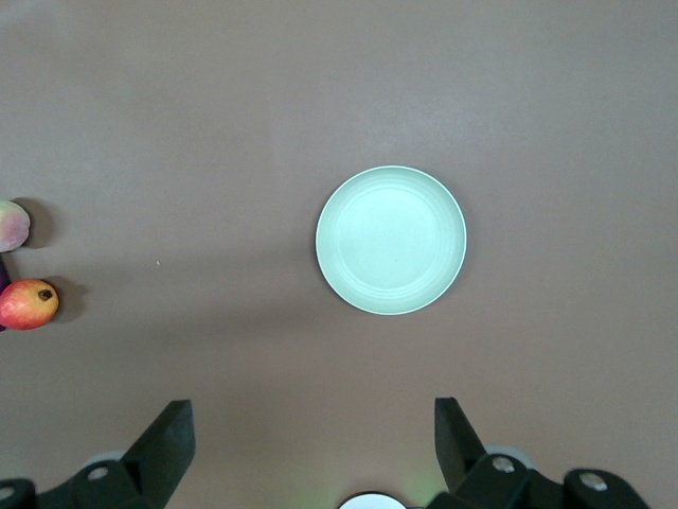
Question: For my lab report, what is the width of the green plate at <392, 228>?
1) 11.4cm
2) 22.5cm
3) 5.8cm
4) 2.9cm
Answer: 2) 22.5cm

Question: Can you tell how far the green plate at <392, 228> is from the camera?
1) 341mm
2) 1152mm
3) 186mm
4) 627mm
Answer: 4) 627mm

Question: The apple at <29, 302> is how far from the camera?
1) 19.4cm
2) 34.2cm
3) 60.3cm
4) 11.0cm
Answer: 3) 60.3cm

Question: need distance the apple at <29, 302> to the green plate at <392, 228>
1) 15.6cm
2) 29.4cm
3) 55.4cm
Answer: 3) 55.4cm

